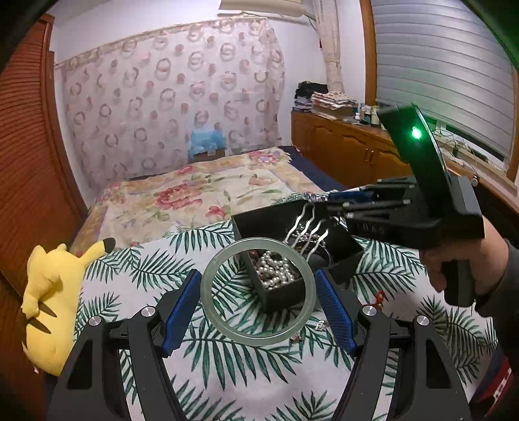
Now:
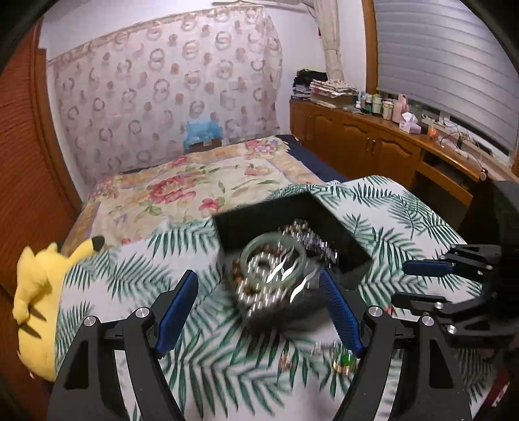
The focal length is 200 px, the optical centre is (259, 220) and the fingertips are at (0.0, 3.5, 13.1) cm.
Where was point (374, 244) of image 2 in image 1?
[367, 243]
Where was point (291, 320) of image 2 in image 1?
[299, 301]
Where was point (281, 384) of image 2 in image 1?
[292, 354]
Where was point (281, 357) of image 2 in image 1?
[291, 331]
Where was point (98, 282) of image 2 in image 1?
[121, 275]
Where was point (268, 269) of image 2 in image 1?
[279, 260]
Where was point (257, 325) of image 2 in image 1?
[270, 306]
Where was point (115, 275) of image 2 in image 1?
[140, 268]
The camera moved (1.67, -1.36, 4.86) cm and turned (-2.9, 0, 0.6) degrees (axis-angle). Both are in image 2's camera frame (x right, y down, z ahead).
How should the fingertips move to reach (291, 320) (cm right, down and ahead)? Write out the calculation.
Same point in image 1: (299, 301)
Lens distortion: too large to triangulate
Estimated depth ≈ 17.6 cm
Right of the camera ≈ 3.2 cm
Down from the camera ≈ 9.8 cm
From the fingertips = (right, down, depth) - fingertips = (3.2, 9.8, 17.6) - (0.0, 3.5, 13.1) = (3.2, 6.3, 4.5) cm
If I closed now, would that point be between the fingertips? no
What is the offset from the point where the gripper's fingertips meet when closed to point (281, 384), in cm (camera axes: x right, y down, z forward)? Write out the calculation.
Same point in image 1: (292, 354)
Lens distortion: too large to triangulate
Estimated depth ≈ 13.1 cm
Right of the camera ≈ 1.9 cm
Down from the camera ≈ 14.5 cm
From the fingertips = (right, down, depth) - fingertips = (1.9, 14.5, 13.1) - (0.0, 3.5, 13.1) = (1.9, 11.0, 0.0) cm
If I closed now, would that point be between the fingertips? no
